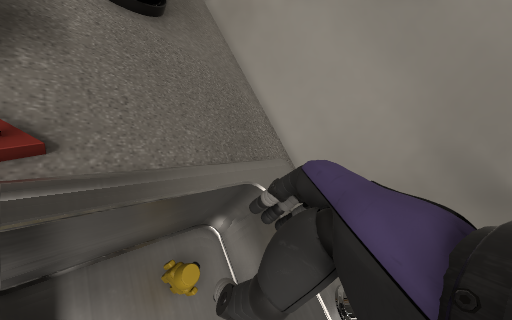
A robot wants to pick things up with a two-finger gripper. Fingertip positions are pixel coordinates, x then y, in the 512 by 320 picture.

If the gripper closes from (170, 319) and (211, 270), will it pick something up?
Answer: No

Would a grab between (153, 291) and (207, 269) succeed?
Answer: Yes

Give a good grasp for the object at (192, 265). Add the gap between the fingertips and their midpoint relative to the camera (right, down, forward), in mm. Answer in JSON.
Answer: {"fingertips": [[160, 285], [201, 267]], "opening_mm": 61, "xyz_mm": [-111, 174, 281]}

